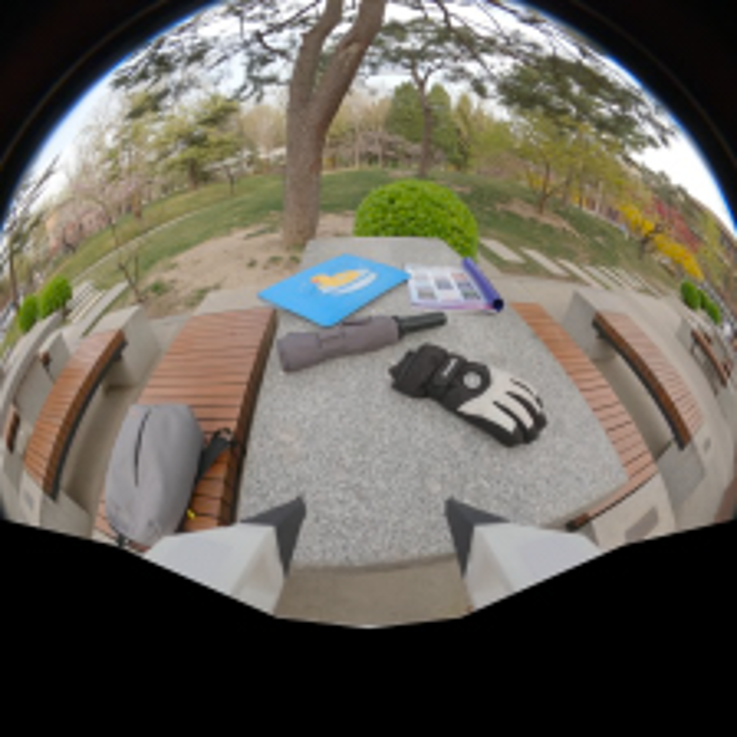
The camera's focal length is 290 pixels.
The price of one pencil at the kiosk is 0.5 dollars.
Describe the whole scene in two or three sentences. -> A stone table stands in a park with trees, grass and a round green bush behind it, and wooden-slatted benches on both sides. On the table are a blue folder-like item, a partly rolled printed booklet, a folded grey umbrella and a black and white glove. A grey bag rests on the bench to the left, and two gripper fingers reach in from the bottom.
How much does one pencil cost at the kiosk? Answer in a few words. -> 0.5 dollars
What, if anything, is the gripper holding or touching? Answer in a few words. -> Nothing
What's the depth to the speckled stone table at [347, 462]? Tell me briefly. -> 0.364 m, roughly.
what depth is the grey bag at [152, 472] at
Tell me briefly. -> Depth: 0.530 m.
closest to cam between the spot at [185, 310] and the booklet at [452, 287]? Answer in a sentence. -> Pretty sure it's the booklet at [452, 287].
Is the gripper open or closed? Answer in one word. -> Open
Please verify whether the lens is less than 0.47 m from the blue folder at [333, 291]. -> no
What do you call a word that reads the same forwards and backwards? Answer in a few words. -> A palindrome
